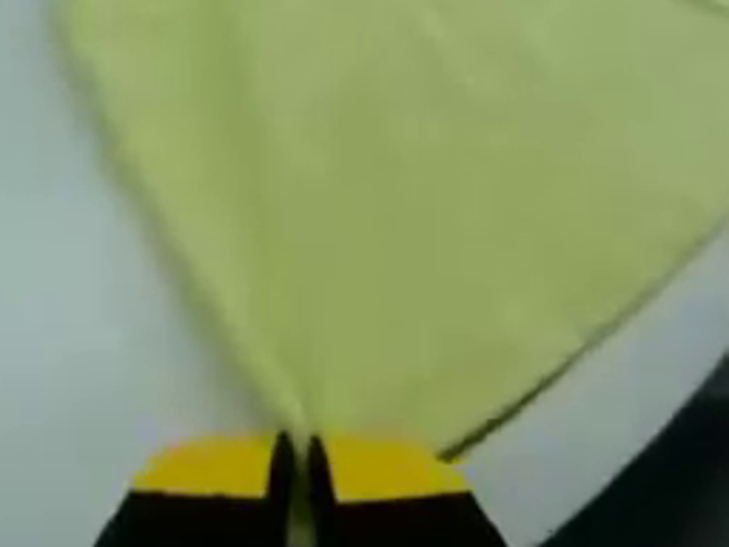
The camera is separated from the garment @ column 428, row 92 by 18.5 cm.
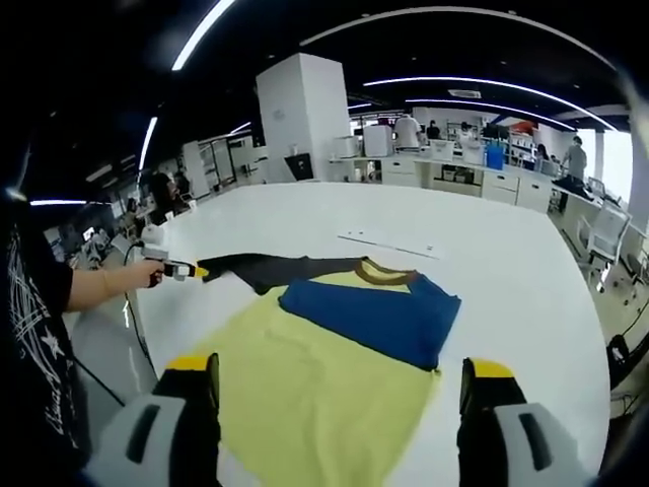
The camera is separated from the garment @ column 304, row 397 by 23.1 cm.
